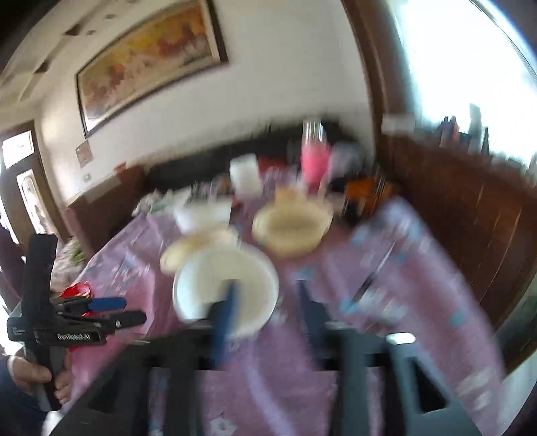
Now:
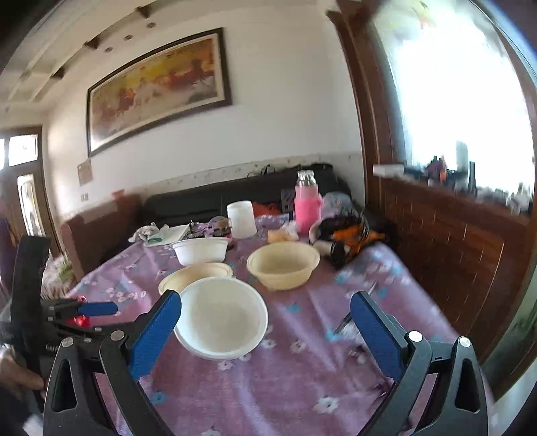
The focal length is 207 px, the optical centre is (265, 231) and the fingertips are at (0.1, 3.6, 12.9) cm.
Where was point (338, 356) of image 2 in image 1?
[355, 331]
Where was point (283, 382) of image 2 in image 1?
[295, 363]
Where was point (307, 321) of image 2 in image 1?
[321, 288]
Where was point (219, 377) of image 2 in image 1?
[227, 360]
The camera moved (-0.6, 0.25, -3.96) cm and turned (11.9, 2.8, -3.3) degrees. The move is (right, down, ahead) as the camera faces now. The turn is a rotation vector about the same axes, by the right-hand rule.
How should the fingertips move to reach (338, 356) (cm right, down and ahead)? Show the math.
Same point in image 1: (355, 331)
Lens distortion: too large to triangulate
Estimated depth: about 22.2 cm
Right of the camera: about 9.6 cm
Down from the camera: about 16.3 cm
From the fingertips = (right, down, depth) - fingertips = (9.6, 16.3, 22.2) - (0.1, 3.6, 12.9) = (9.5, 12.7, 9.3) cm
Between the fingers? no
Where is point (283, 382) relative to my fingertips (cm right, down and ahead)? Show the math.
Same point in image 1: (295, 363)
Lens distortion: too large to triangulate
Estimated depth: about 20.0 cm
Right of the camera: about 2.2 cm
Down from the camera: about 18.2 cm
From the fingertips = (right, down, depth) - fingertips = (2.2, 18.2, 20.0) - (0.1, 3.6, 12.9) = (2.1, 14.6, 7.1) cm
Between the fingers? no
